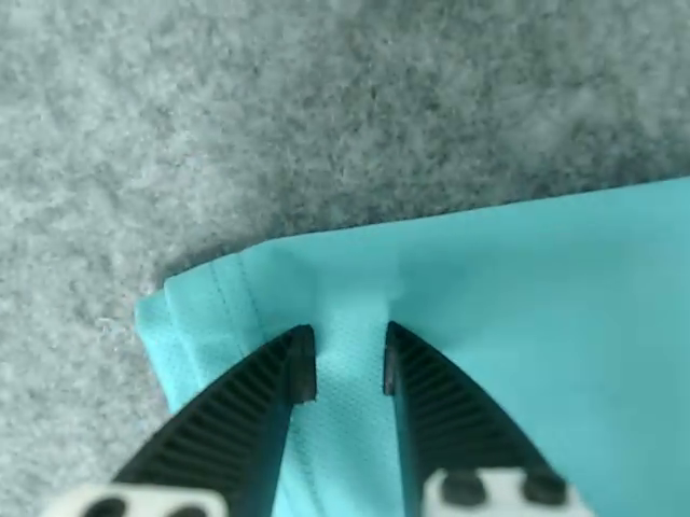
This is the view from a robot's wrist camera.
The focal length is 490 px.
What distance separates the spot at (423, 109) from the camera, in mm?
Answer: Roughly 106 mm.
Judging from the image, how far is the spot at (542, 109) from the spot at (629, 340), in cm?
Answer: Roughly 6.0 cm.
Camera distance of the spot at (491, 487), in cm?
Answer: Roughly 7.5 cm.
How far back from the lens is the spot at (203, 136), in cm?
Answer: Roughly 10.9 cm.
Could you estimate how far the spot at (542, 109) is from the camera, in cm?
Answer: Roughly 10.6 cm.
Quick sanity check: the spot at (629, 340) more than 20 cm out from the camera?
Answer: No.
